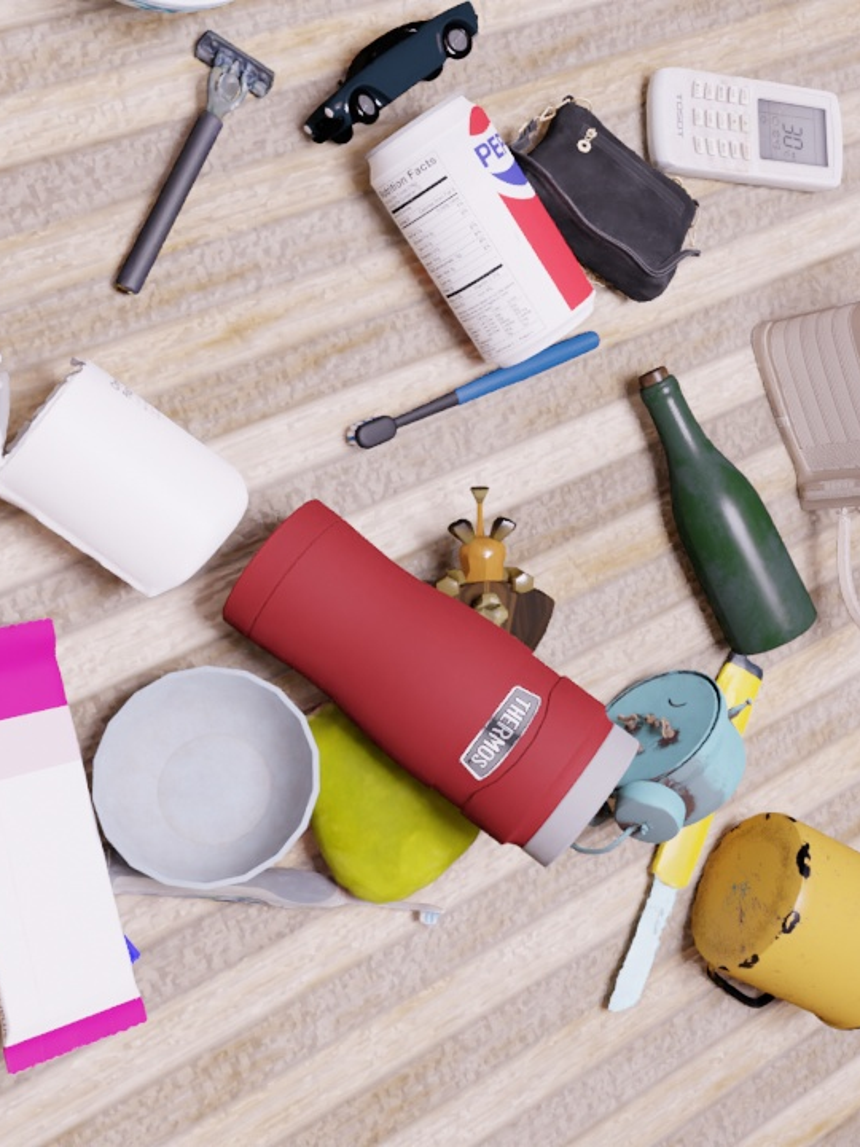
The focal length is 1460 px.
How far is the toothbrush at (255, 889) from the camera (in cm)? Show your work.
Edge pixels: (109, 876), (439, 908)
Real size across the view: about 16.9 cm
Size in pixels = sqrt((439 - 109)^2 + (908 - 876)^2) = 332 px
Depth = focal length * real size / size in pixels = 1460 * 16.9 / 332 = 74.3 cm
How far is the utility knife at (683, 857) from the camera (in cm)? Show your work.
Edge pixels: (748, 657), (622, 1011)
Real size across the view: about 21.9 cm
Size in pixels = sqrt((748 - 622)^2 + (1011 - 657)^2) = 376 px
Depth = focal length * real size / size in pixels = 1460 * 21.9 / 376 = 85.0 cm
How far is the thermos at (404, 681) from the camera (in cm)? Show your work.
Edge pixels: (257, 553), (598, 810)
Real size across the view: about 21.2 cm
Size in pixels = sqrt((598 - 257)^2 + (810 - 553)^2) = 427 px
Depth = focal length * real size / size in pixels = 1460 * 21.2 / 427 = 72.5 cm
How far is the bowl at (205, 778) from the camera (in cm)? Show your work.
Edge pixels: (90, 776), (319, 776)
Real size across the view: about 11.1 cm
Size in pixels = 319 - 90 = 229 px
Depth = focal length * real size / size in pixels = 1460 * 11.1 / 229 = 70.8 cm
